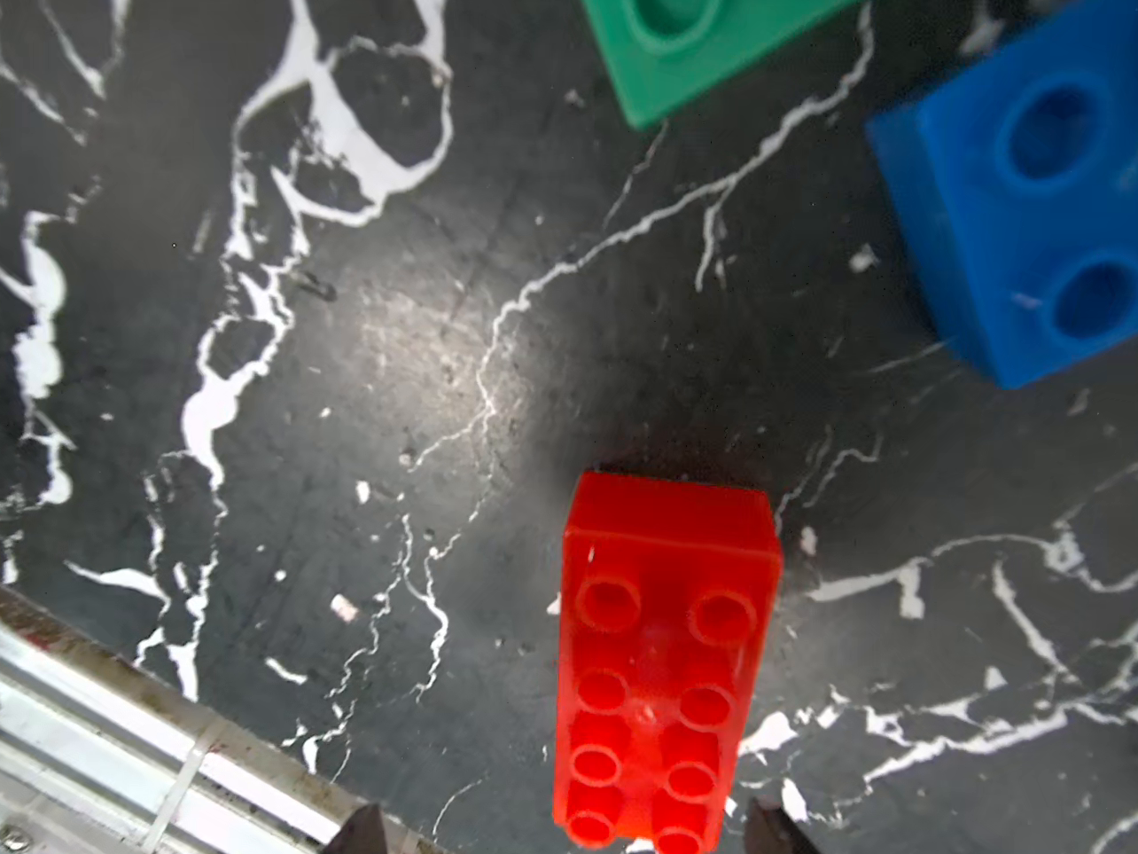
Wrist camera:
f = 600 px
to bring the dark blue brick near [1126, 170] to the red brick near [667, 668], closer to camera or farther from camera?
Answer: Farther.
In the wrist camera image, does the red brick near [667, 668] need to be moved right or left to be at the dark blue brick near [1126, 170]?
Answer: Right.
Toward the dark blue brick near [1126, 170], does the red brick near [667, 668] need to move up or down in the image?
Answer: Up.
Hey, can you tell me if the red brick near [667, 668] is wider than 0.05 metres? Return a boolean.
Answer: False
